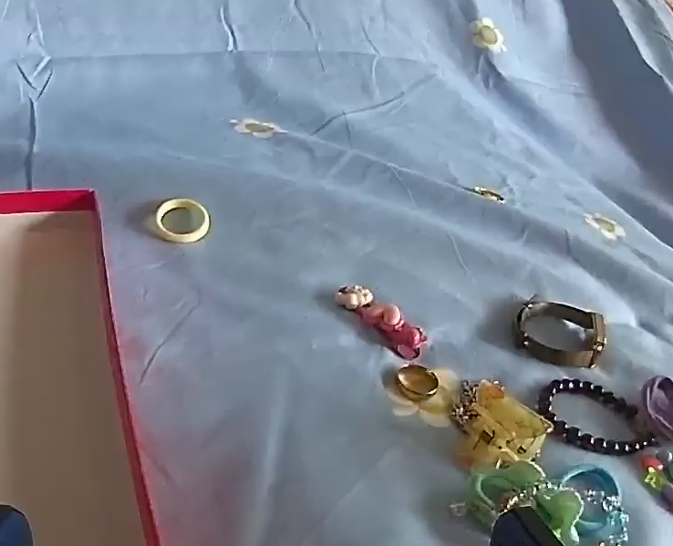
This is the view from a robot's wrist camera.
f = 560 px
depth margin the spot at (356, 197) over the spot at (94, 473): 21 cm
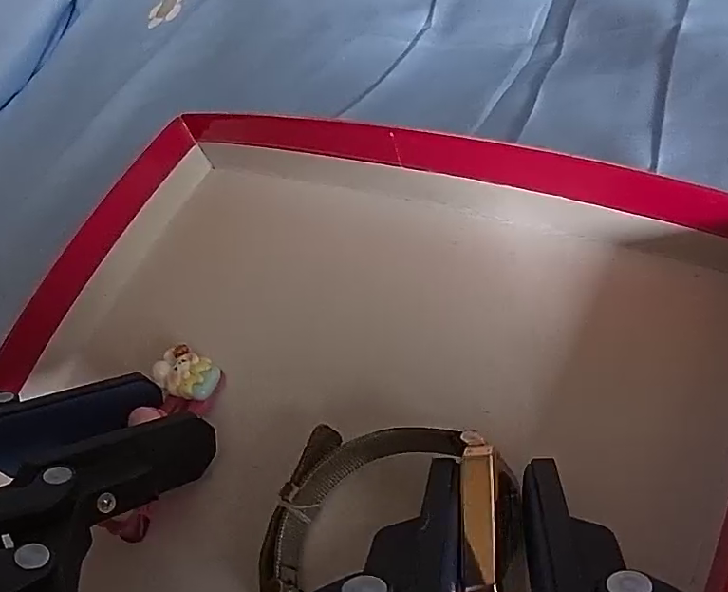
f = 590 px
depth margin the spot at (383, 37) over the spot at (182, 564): 15 cm
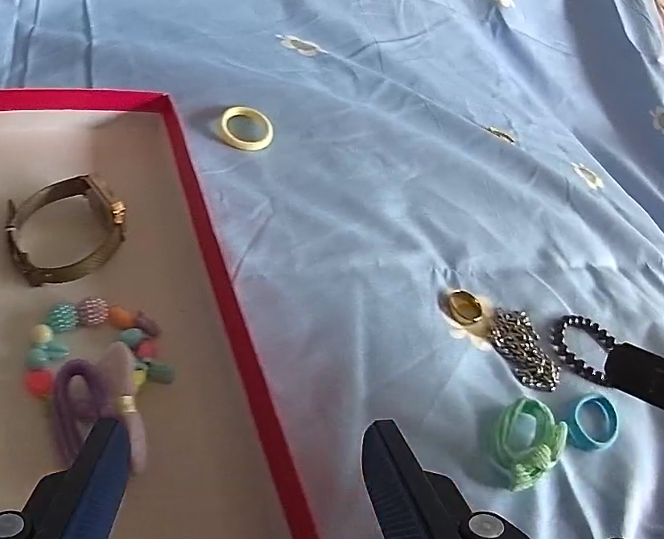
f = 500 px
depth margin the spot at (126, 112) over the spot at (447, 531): 21 cm
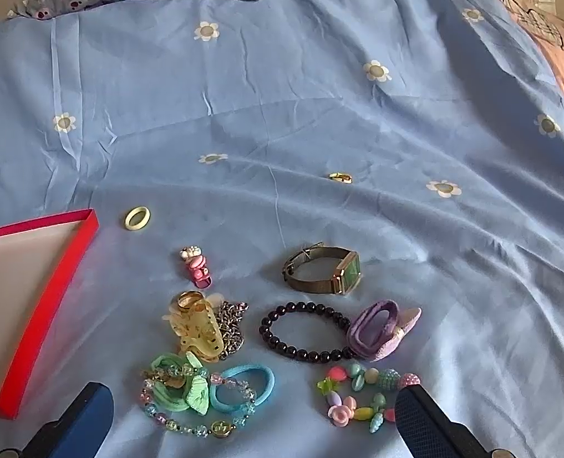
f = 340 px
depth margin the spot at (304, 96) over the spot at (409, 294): 32 cm
